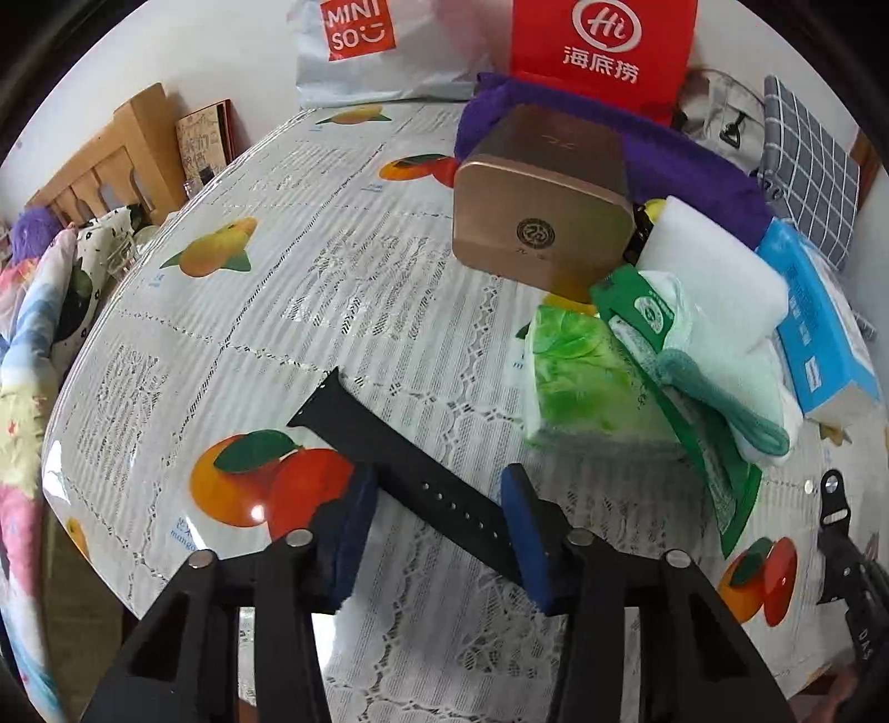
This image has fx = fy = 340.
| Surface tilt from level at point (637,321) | 6 degrees |
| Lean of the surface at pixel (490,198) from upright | 2 degrees |
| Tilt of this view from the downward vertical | 31 degrees |
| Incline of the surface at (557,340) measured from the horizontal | 9 degrees |
